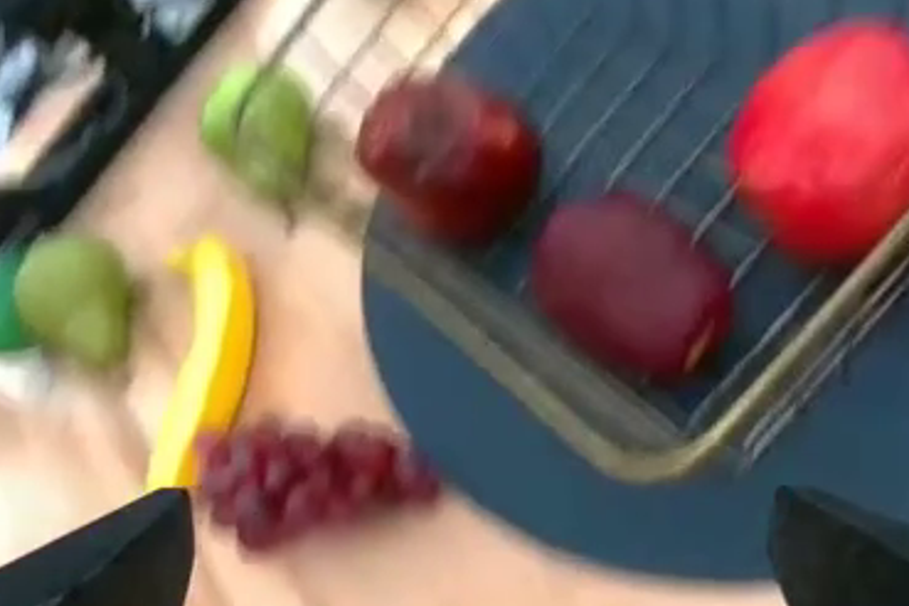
Which side of the banana at (215, 368) would I tap, left or right as seen in the image, to move it farther from the red round fruit at (851, 134)?
Answer:
right
If you pan a magnifier downward starting at the photo's top edge, which of the banana at (215, 368) or the red round fruit at (851, 134) does it pass over first?
Answer:
the red round fruit
If the picture were mirrored horizontally, on which side of the red round fruit at (851, 134) would the banana at (215, 368) show up, right or left?
Answer:
right
When handing tools across in bottom-to-top image order, which of the red round fruit at (851, 134) or the banana at (215, 368) passes over last?
Answer:
the red round fruit
